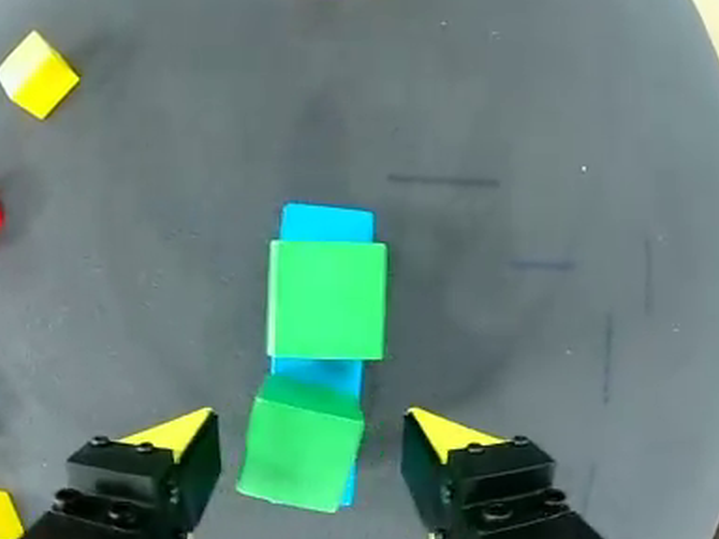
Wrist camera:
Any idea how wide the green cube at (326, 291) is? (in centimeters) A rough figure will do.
The green cube at (326, 291): about 3 cm.
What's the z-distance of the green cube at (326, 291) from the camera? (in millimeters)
100 mm.
